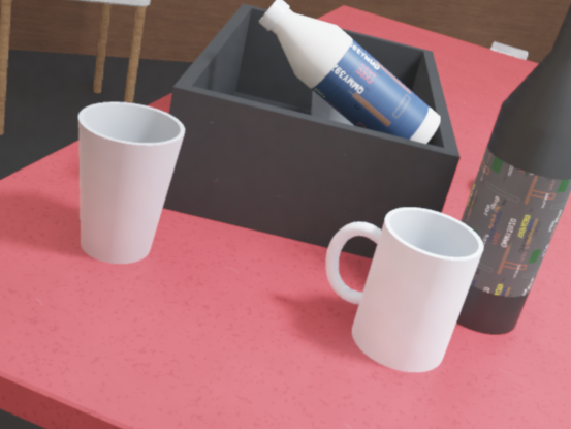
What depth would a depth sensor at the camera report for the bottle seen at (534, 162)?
57.8cm
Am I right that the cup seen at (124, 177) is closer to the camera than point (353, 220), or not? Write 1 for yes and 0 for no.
1
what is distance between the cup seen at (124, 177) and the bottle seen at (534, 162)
31.2cm
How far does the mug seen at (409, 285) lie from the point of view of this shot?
55.0cm
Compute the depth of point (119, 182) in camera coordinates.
58.4cm
